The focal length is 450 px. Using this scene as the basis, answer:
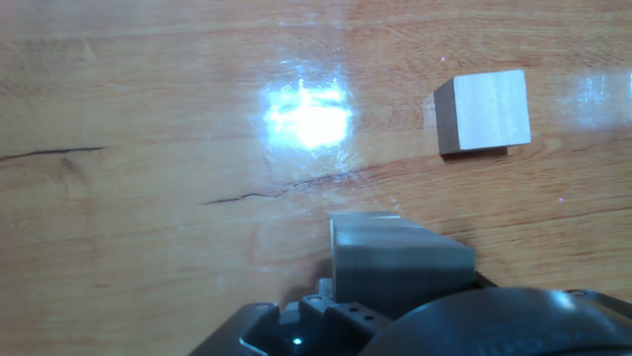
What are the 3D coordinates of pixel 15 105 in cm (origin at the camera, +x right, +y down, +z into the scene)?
(-28.4, -6.9, 41.4)

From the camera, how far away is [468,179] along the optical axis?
16.66 inches

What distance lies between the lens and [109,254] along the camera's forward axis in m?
0.42

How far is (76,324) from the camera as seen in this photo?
16.34 inches

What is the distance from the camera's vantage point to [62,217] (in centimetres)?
41.5

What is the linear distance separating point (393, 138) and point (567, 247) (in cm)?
19.4

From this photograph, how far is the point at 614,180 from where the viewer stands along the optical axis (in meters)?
0.42

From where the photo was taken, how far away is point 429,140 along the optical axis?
0.42 meters

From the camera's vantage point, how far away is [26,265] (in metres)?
0.41

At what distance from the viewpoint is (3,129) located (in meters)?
0.41

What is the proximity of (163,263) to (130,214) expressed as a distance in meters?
0.06

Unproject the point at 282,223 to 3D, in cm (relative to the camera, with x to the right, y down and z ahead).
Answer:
(-3.7, 4.1, 42.0)

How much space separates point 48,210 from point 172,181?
0.12 m

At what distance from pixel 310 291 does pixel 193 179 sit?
152mm

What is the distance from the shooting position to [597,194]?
0.42m

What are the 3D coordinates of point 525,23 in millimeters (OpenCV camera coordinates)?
(193, -148, 425)

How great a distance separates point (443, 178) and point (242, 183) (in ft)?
0.62
